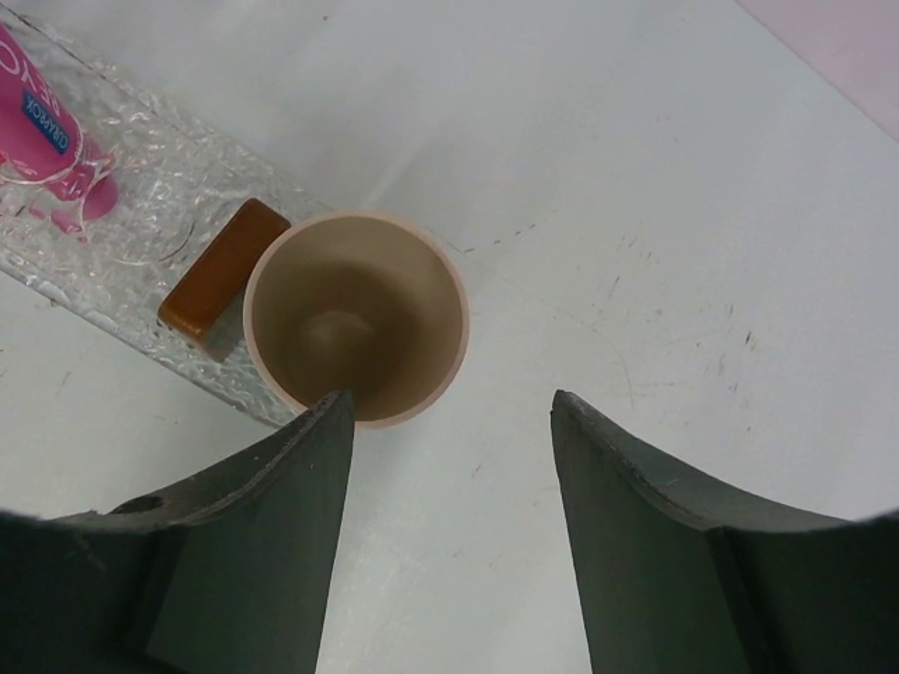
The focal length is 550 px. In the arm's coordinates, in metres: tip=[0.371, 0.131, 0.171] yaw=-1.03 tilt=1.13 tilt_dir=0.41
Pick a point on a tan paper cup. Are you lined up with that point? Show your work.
Tan paper cup: at (357, 305)
Where the gripper would land if lowered vertically: (417, 416)
Error right in the picture ≈ -0.014 m
Error up in the picture ≈ 0.063 m
Picture right, in the arm's axes = (cos(yaw), sin(yaw)) = (cos(-1.03), sin(-1.03)) = (0.515, -0.857)
Picture up, in the arm's axes = (-sin(yaw), cos(yaw)) = (0.857, 0.515)
Move = error right · picture right + error up · picture up = -0.014 · (0.515, -0.857) + 0.063 · (0.857, 0.515) = (0.047, 0.044) m
Goal = tip + move = (0.371, 0.131) + (0.047, 0.044) = (0.418, 0.175) m
Distance to move = √(0.047² + 0.044²) = 0.064 m
Lined up (within 0.02 m)? 0.064 ≥ 0.02, so no
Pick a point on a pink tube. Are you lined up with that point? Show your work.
Pink tube: at (45, 146)
Where the gripper would land if lowered vertically: (417, 416)
Error right in the picture ≈ -0.135 m
Error up in the picture ≈ 0.096 m
Picture right, in the arm's axes = (cos(yaw), sin(yaw)) = (cos(-1.03), sin(-1.03)) = (0.515, -0.857)
Picture up, in the arm's axes = (-sin(yaw), cos(yaw)) = (0.857, 0.515)
Move = error right · picture right + error up · picture up = -0.135 · (0.515, -0.857) + 0.096 · (0.857, 0.515) = (0.013, 0.165) m
Goal = tip + move = (0.371, 0.131) + (0.013, 0.165) = (0.384, 0.296) m
Distance to move = √(0.013² + 0.165²) = 0.166 m
Lined up (within 0.02 m)? 0.166 ≥ 0.02, so no
